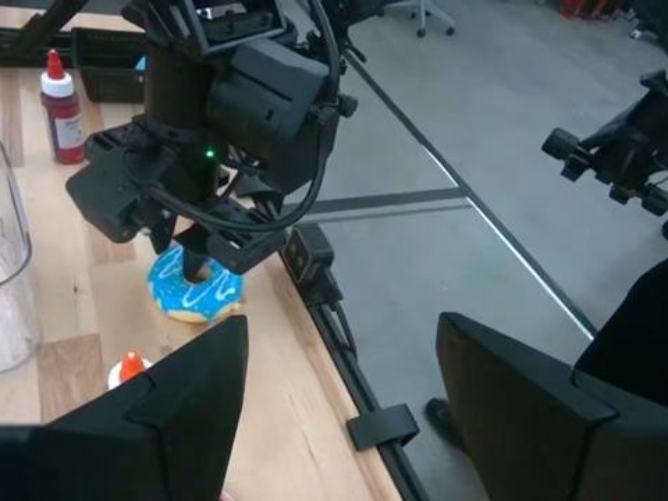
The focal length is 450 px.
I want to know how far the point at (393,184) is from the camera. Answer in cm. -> ~218.2 centimetres
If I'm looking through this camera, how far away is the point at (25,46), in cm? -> ~57.4 centimetres
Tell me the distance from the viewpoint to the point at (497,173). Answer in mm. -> ~2497 millimetres
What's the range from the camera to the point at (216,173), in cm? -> ~33.2 centimetres
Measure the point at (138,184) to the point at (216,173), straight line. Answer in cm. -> ~6.1 centimetres
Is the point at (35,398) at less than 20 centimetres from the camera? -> no
